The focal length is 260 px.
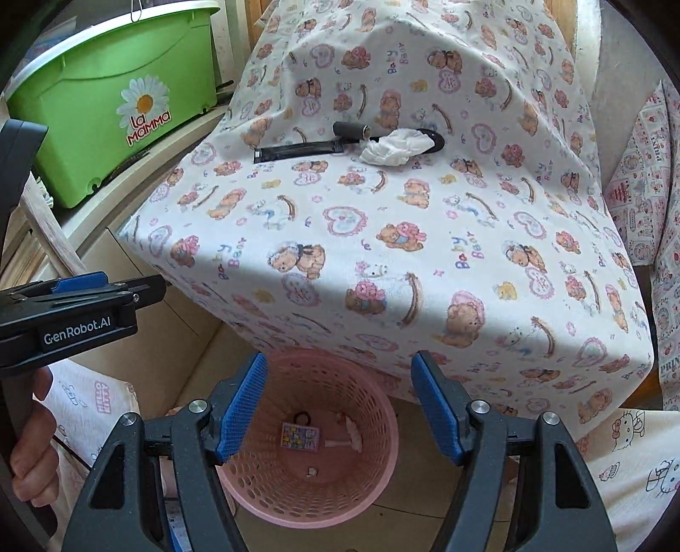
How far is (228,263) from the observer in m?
0.169

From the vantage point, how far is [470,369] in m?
0.187

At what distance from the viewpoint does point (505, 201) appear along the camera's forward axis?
20.4 cm

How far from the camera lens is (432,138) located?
0.237 m

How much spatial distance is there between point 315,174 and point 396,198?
8.4 centimetres

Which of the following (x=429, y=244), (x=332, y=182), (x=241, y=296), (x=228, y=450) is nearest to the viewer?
(x=228, y=450)

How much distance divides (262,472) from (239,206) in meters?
0.387

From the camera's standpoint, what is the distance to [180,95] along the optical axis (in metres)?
0.324

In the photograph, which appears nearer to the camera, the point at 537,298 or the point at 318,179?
the point at 537,298

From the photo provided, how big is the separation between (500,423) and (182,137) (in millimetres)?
514

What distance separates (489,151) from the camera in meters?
0.232

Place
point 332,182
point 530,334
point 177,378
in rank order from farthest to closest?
1. point 177,378
2. point 332,182
3. point 530,334

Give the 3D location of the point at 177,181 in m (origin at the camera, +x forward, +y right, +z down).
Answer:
(0.233, -0.180, -0.117)

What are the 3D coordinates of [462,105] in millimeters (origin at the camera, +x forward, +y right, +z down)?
(211, 134, -198)

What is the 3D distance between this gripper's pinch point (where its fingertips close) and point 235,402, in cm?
6.5

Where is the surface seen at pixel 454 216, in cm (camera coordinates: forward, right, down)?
(19.0, 9.2, -5.6)

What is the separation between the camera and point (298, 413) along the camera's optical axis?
486 mm

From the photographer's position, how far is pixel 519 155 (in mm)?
226

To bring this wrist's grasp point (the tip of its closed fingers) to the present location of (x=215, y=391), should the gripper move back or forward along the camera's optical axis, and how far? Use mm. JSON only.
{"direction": "back", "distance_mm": 50}

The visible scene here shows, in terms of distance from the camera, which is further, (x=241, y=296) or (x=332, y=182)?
(x=332, y=182)

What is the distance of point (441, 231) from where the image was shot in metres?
0.178

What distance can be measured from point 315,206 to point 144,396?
1.701ft

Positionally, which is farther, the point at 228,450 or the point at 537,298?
the point at 537,298

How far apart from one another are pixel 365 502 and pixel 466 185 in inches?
14.09

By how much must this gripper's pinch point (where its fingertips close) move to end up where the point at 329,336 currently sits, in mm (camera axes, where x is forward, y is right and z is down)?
(90, -10, 6)

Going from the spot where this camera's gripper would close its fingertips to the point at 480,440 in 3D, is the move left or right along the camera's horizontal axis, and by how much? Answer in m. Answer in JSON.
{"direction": "right", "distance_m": 0.038}

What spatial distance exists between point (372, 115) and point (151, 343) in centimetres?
52.2
